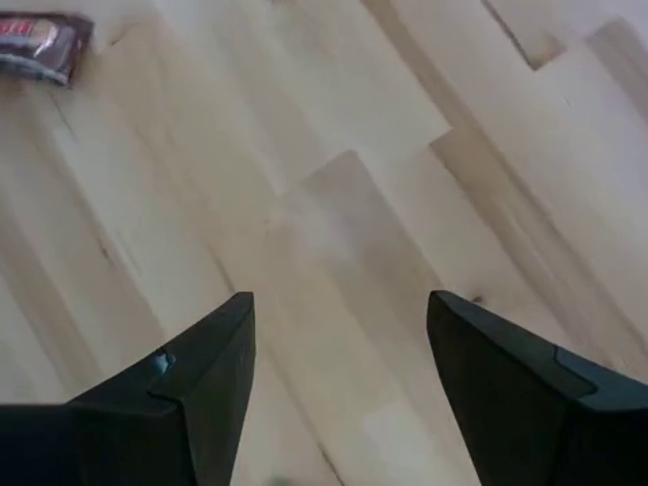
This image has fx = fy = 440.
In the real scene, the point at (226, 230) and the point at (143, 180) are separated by 5.4 centimeters, point to point.
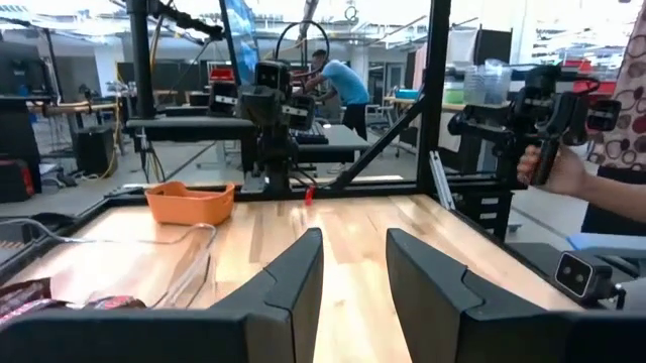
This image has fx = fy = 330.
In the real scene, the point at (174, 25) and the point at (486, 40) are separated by 289.4 centimeters, point to point.
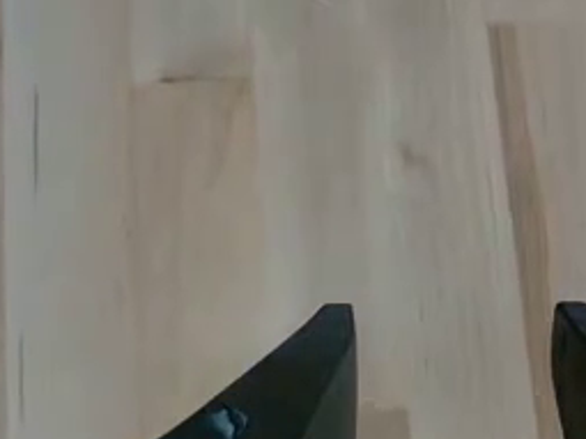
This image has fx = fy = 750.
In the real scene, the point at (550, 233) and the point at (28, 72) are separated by 19.6 centimeters, point to point.
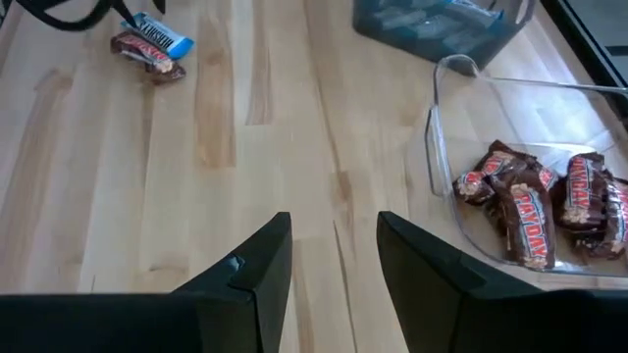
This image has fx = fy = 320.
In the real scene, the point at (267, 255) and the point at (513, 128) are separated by 38.2 centimeters, point to point.
